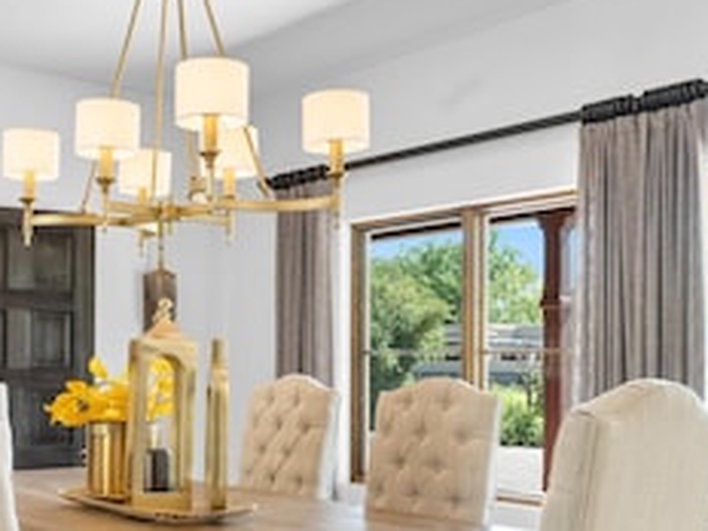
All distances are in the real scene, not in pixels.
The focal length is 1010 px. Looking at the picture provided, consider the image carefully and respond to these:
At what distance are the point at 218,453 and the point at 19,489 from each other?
92 centimetres

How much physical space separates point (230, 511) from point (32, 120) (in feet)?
11.9

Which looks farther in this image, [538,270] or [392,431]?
[538,270]

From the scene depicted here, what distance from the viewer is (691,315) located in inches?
161

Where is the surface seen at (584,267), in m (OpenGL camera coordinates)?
(0.94, -0.02, -4.44)

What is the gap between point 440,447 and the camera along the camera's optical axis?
9.99 feet

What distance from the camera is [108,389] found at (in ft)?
8.70

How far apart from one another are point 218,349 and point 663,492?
1.22m

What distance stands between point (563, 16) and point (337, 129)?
237 centimetres

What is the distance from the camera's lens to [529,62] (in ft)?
15.8

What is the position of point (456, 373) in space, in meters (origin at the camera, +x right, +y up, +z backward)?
(0.49, -0.55, -5.18)

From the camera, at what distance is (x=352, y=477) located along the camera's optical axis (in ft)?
18.1

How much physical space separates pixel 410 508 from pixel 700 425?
4.82 ft

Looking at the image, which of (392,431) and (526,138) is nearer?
(392,431)

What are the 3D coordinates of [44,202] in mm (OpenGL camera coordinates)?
(-1748, 351, -5575)

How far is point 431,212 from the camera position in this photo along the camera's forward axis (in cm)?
524

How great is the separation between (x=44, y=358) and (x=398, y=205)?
82.2 inches

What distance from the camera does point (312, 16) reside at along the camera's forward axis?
477 cm

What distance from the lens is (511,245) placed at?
5060 mm

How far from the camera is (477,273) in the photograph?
5108 millimetres
